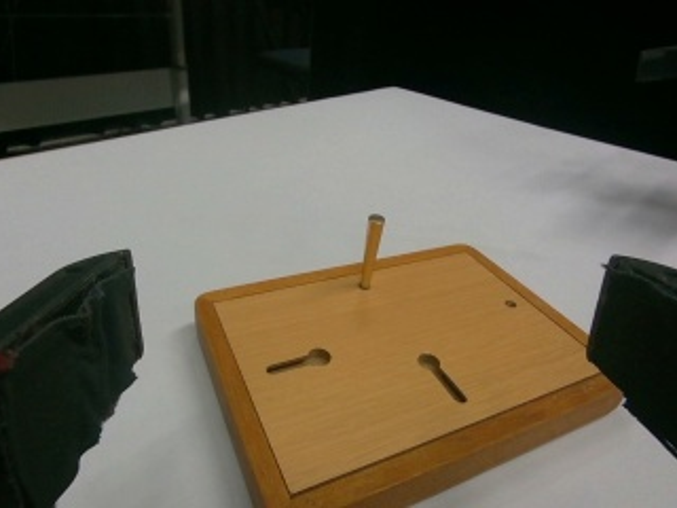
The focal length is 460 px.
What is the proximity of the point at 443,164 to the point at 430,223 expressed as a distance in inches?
5.38

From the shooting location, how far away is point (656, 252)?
0.350 metres

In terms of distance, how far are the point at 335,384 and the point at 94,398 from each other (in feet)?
0.399

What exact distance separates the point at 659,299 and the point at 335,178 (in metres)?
0.349

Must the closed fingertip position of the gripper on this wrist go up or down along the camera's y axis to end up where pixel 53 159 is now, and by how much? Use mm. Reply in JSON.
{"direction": "up", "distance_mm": 91}

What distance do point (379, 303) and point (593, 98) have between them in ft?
1.943

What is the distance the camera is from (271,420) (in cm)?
16.6

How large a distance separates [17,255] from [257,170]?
20.2 cm

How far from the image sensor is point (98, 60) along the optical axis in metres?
1.889

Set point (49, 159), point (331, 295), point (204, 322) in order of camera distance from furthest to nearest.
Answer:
point (49, 159) → point (331, 295) → point (204, 322)

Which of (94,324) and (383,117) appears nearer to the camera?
(94,324)

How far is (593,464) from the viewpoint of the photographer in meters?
0.190

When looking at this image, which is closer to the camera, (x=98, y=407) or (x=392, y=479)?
(x=98, y=407)

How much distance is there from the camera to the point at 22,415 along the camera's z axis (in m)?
0.057

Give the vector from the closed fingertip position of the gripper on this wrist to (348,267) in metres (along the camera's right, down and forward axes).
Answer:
(0.000, 0.000, 0.141)

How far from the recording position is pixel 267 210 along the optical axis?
349 mm

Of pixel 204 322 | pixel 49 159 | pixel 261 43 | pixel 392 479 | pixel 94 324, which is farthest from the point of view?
pixel 261 43

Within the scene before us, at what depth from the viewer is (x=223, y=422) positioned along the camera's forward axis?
0.188 meters

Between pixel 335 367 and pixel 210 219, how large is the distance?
0.588 ft

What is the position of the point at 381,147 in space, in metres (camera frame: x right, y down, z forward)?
(0.046, -0.115, 0.495)

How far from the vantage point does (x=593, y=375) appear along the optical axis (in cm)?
20.3

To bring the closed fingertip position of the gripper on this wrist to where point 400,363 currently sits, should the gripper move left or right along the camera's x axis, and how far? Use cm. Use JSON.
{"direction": "right", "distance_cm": 2.1}

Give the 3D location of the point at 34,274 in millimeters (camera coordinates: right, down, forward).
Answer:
(-174, 12, 256)

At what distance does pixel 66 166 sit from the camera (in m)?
0.385

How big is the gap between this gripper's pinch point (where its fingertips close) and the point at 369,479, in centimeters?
7.6

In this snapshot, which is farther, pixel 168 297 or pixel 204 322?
pixel 168 297

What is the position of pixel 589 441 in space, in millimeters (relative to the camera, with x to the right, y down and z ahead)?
(107, 80, 199)
